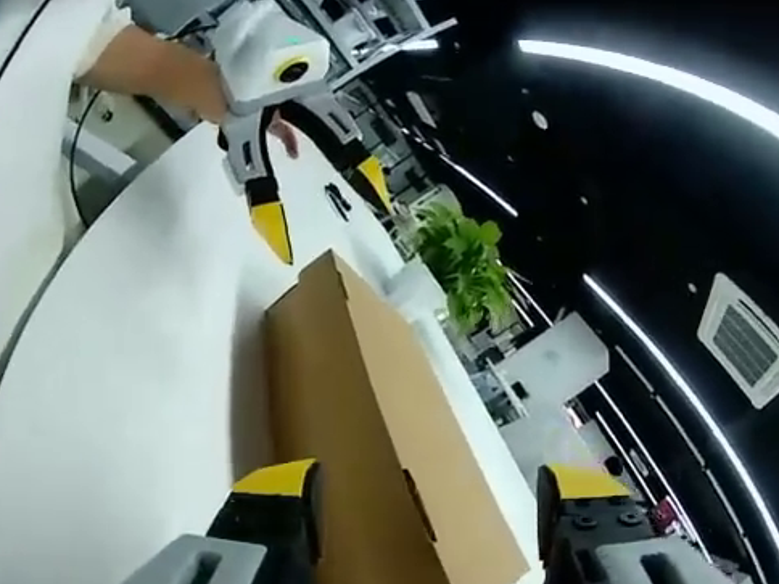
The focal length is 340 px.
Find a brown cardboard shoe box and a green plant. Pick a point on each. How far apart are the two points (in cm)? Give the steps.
Brown cardboard shoe box: pixel (420, 549), depth ≈ 13.0 cm
Green plant: pixel (457, 245), depth ≈ 80.1 cm
Gap across the image ≈ 29.1 cm
Depth gap = 80.1 - 13.0 = 67.1 cm
Straight-line distance = √(gap across the image² + depth gap²) = √(29.1² + 67.1²) = 73.1 cm
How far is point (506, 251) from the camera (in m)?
5.051
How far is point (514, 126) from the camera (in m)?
3.398
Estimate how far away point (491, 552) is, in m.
0.173
